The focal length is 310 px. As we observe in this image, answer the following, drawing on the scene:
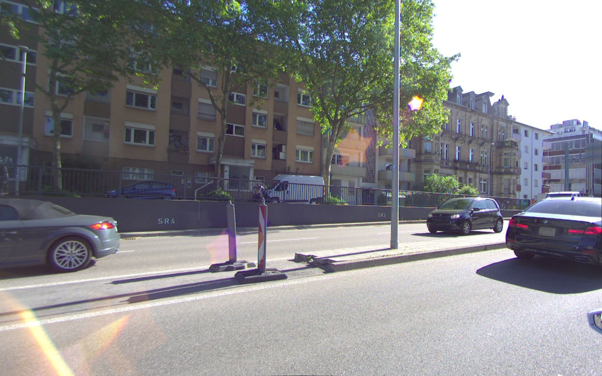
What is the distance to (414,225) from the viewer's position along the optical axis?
53.1 ft

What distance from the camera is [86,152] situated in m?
22.3

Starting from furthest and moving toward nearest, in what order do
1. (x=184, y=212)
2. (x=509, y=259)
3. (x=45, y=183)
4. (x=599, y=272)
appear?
(x=45, y=183) → (x=184, y=212) → (x=509, y=259) → (x=599, y=272)

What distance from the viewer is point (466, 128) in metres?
45.9

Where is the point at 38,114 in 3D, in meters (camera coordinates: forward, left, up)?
(20.92, 17.95, 4.95)

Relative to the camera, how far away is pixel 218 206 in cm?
1363

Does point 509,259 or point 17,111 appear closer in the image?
point 509,259

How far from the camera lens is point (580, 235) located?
207 inches

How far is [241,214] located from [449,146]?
126 feet

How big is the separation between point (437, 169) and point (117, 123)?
34932 mm

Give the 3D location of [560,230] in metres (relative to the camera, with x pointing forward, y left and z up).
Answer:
(5.62, -4.68, -0.70)

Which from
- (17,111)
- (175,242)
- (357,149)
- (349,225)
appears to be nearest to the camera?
(175,242)

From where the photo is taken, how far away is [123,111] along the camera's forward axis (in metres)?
23.4

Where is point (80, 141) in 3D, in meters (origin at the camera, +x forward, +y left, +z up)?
(22.16, 15.97, 3.34)

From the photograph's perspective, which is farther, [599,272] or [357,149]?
[357,149]

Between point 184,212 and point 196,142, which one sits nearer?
point 184,212

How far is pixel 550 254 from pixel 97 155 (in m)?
26.2

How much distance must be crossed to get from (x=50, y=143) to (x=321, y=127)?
2081 cm

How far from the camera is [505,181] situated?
48.5 m

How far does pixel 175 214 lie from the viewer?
1273 centimetres

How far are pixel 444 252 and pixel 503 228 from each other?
4.52ft

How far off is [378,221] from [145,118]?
19210mm

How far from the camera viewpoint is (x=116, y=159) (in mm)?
23207
